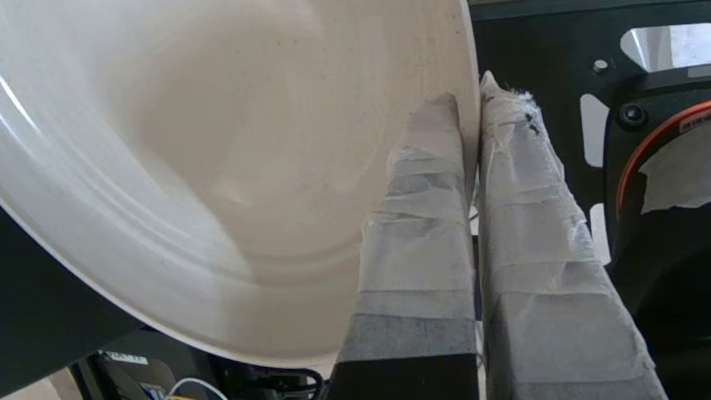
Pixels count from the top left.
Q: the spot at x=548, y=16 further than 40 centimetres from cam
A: No
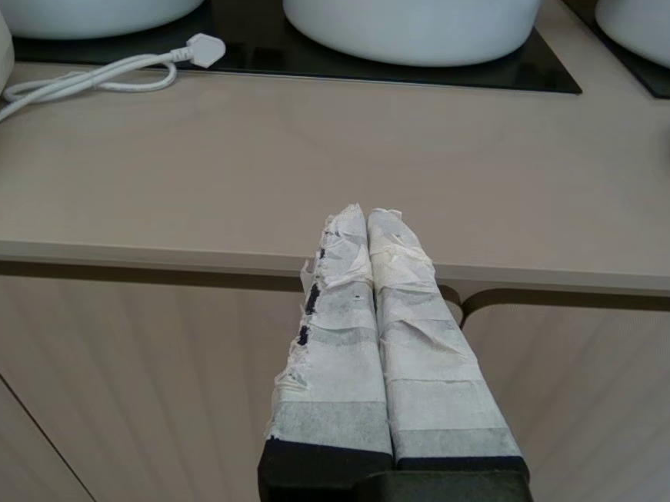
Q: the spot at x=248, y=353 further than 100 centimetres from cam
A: No
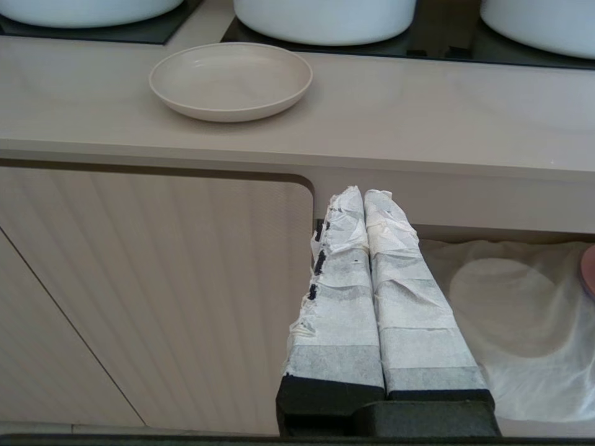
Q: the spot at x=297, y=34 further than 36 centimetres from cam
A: Yes
